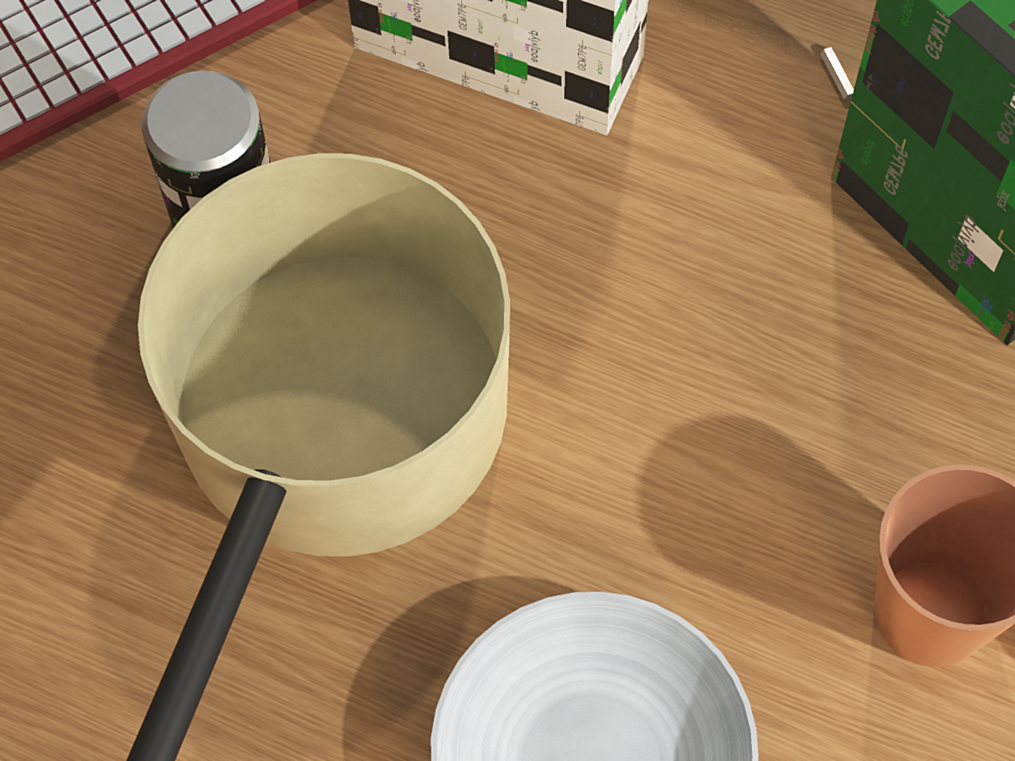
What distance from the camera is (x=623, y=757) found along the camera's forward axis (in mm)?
1116

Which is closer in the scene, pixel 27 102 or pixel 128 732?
pixel 128 732

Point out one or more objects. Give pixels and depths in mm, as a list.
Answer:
- pot [319,376]: 1214 mm

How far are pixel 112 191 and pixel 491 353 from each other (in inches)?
10.24

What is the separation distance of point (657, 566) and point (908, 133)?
11.10 inches

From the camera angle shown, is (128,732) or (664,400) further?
(664,400)

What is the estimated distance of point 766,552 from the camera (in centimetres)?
116.9

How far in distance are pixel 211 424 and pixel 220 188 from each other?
0.15 meters

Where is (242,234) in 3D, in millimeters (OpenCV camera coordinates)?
(-153, -84, 1188)

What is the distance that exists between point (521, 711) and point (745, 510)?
0.17 m

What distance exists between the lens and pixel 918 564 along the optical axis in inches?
45.69

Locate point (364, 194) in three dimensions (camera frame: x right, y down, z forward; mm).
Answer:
(-82, -107, 1179)

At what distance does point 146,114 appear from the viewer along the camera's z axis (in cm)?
115.3

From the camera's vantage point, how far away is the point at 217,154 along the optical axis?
114.1 cm

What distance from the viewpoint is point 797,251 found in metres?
1.25

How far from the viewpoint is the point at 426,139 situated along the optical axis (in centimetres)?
128.5

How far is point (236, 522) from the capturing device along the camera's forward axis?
105.3 centimetres

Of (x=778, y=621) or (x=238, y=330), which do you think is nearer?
(x=778, y=621)
